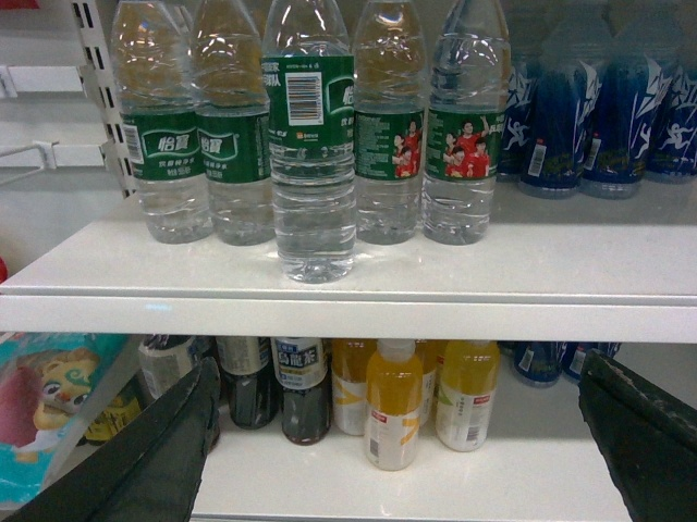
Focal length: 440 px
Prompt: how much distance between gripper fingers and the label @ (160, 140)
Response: 33.7 centimeters

